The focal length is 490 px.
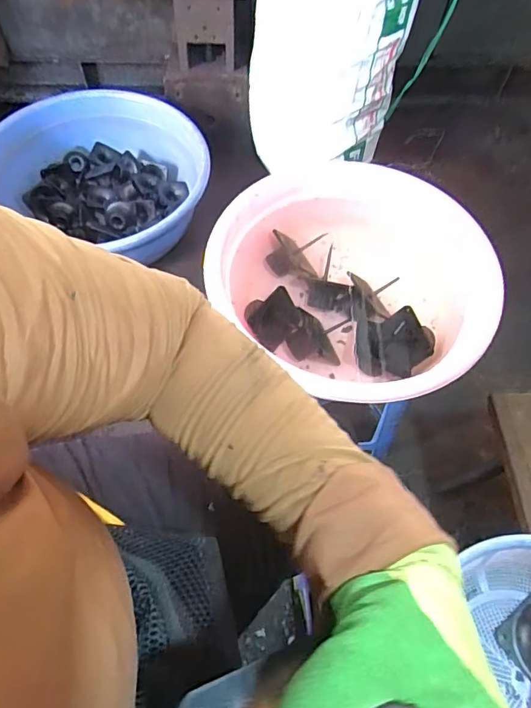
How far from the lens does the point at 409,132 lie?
1.873 metres

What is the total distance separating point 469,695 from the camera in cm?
16.7

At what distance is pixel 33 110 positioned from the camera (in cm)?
150.3

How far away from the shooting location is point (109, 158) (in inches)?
59.89

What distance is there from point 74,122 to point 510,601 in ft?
5.449

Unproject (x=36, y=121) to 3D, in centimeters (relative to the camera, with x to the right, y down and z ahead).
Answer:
(-72.2, -73.3, 152.9)

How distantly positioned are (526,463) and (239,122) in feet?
4.082

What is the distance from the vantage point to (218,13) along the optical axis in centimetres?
130.4

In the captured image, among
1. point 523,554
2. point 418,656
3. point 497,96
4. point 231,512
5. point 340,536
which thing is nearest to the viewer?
point 418,656

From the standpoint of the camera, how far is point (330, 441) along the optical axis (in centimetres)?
25.5

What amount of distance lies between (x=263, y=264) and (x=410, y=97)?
137.8cm

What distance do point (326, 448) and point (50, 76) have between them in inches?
75.07

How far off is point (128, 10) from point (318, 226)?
3.615 feet

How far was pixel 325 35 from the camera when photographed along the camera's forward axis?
1185mm

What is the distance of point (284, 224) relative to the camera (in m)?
0.835

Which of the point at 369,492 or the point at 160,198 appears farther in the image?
the point at 160,198

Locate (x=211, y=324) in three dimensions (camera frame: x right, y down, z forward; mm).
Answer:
(-34, -19, 307)

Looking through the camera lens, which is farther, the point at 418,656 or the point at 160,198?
the point at 160,198

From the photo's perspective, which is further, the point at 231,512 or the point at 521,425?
the point at 521,425

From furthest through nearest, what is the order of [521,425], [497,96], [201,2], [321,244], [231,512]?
1. [497,96]
2. [201,2]
3. [321,244]
4. [521,425]
5. [231,512]

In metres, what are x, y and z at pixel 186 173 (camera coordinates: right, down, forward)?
(-0.254, -0.576, 1.547)

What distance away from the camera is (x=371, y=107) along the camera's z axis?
133.5cm

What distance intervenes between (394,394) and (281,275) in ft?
1.005
